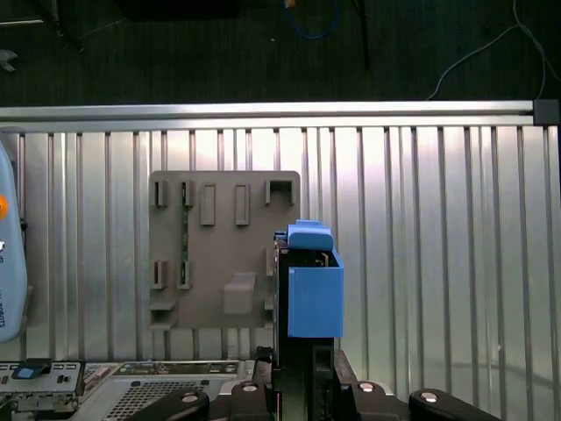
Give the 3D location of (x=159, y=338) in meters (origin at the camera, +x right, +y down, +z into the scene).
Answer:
(-0.168, 0.171, 0.480)

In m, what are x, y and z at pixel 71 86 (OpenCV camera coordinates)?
(-0.794, -0.487, 1.300)

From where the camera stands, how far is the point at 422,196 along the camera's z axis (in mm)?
497

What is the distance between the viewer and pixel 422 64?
4.430ft

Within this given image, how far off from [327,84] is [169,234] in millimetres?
1060

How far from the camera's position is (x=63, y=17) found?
1.304 meters

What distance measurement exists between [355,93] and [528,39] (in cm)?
74.1

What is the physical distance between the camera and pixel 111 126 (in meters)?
0.481

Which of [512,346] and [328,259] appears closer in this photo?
[328,259]

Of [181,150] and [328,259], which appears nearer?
[328,259]

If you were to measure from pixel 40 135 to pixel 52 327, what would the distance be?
268 millimetres

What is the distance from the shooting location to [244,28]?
1324 millimetres

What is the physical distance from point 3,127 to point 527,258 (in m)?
0.767

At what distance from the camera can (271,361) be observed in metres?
0.125

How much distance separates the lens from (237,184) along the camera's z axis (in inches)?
18.45

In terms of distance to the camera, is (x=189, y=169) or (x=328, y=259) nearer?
(x=328, y=259)

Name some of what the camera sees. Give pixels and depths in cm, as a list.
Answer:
- disk (313, 302): 11.4 cm

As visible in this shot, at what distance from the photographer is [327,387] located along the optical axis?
117 millimetres
